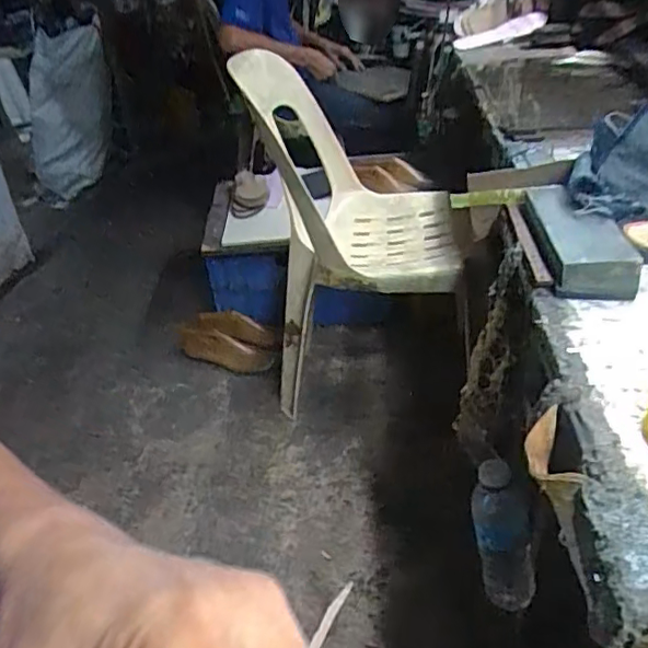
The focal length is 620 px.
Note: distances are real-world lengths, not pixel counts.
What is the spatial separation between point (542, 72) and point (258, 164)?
4.113 feet

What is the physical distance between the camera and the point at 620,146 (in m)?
0.606

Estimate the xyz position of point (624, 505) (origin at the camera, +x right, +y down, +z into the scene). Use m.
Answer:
(0.152, 0.092, 0.317)

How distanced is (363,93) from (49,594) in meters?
2.207

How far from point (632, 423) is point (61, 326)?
1.809 m

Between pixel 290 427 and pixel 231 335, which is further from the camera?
pixel 231 335

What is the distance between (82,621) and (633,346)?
41.5cm

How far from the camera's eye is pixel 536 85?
1372 mm

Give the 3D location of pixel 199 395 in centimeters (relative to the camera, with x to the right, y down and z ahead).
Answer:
(-33.1, 19.1, 166.5)

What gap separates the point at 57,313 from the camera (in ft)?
6.292

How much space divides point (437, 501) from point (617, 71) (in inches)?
34.43

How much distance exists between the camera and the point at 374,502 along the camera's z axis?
1284 mm

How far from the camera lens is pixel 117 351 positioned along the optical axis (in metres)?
1.795

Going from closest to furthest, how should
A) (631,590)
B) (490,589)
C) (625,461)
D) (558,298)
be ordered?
1. (631,590)
2. (625,461)
3. (558,298)
4. (490,589)

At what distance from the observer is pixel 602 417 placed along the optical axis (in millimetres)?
391

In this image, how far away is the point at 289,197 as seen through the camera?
4.040ft

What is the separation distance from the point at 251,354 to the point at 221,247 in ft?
1.041

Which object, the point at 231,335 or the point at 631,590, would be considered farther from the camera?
the point at 231,335

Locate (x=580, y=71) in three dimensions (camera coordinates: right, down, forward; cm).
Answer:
(47.6, -46.8, 115.9)

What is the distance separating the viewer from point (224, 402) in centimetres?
162.1

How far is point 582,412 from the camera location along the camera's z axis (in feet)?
1.279

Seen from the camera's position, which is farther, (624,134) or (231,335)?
(231,335)

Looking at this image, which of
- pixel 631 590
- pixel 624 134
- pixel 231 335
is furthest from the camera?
pixel 231 335
